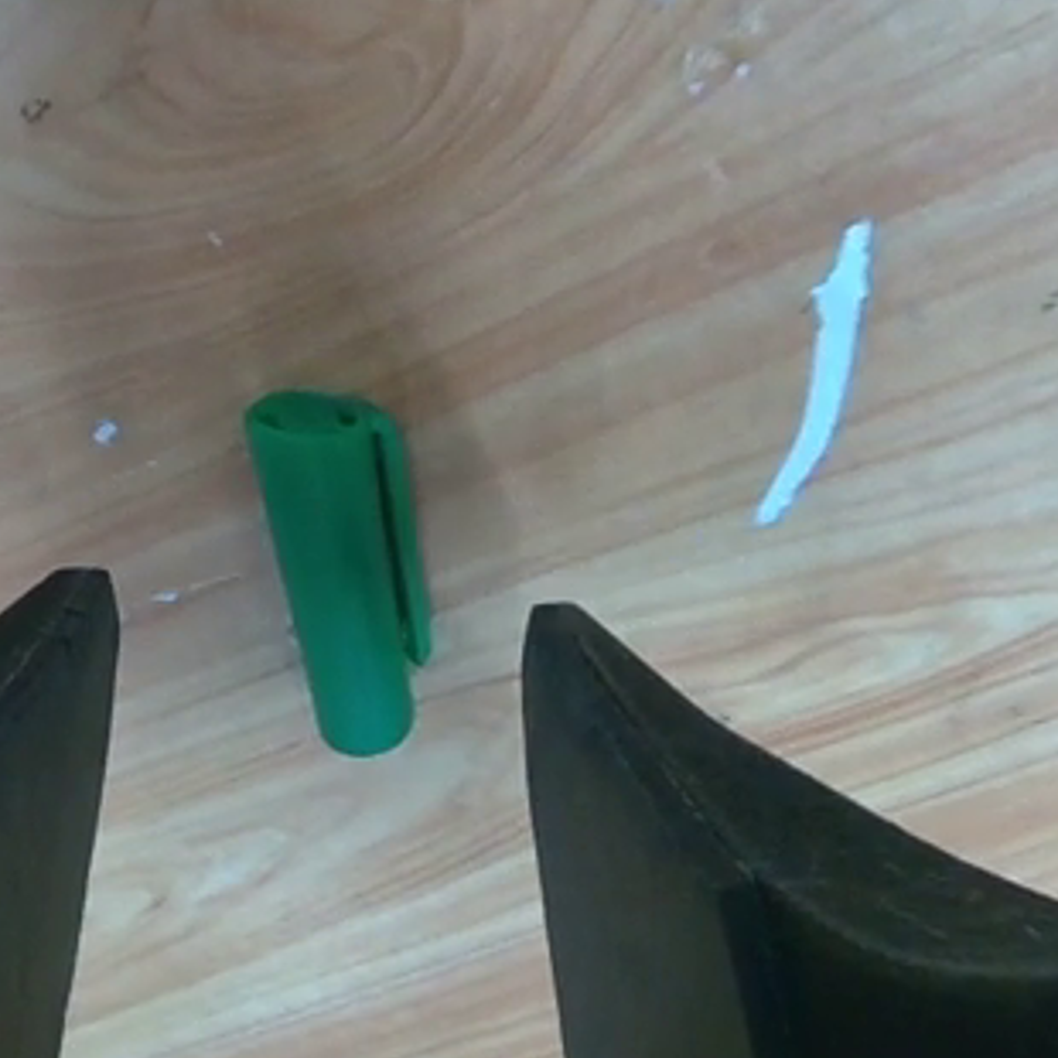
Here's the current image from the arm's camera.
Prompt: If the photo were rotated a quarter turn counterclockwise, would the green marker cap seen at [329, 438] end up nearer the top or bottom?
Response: Bottom

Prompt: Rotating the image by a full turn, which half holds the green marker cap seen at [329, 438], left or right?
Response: Left

